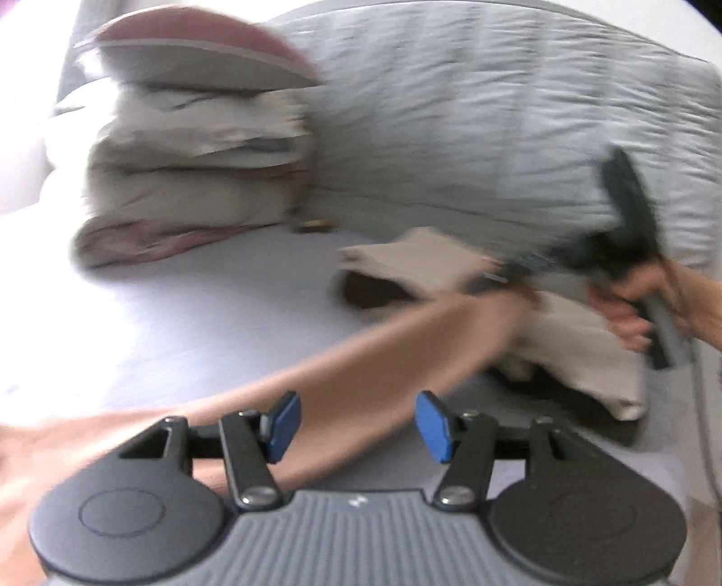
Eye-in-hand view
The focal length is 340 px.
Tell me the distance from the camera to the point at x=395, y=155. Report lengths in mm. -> It's 603mm away.
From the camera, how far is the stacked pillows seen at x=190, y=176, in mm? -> Depth: 482mm.
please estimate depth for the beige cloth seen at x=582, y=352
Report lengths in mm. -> I'd estimate 283mm.
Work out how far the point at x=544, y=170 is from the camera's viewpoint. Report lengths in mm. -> The depth is 454mm.
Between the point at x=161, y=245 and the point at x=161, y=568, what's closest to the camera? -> The point at x=161, y=568 sits closer.
